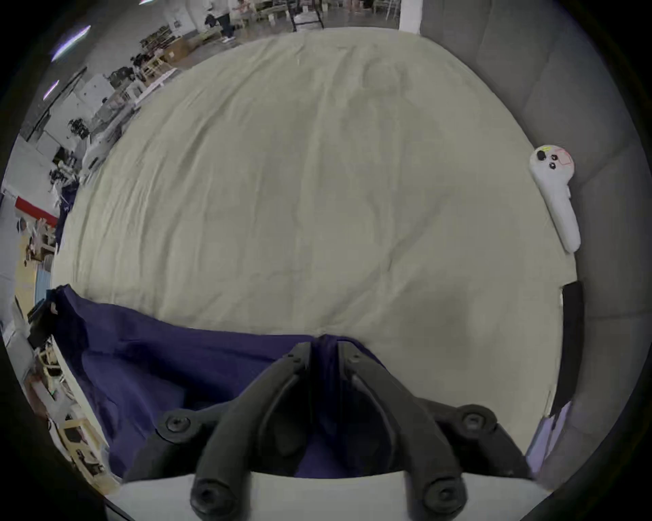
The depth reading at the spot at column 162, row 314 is 126 millimetres.
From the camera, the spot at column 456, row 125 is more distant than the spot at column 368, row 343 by 30 millimetres.
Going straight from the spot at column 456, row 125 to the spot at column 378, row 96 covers 90 millimetres.
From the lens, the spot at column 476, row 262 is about 112 millimetres away.
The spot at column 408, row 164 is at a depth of 132 millimetres.
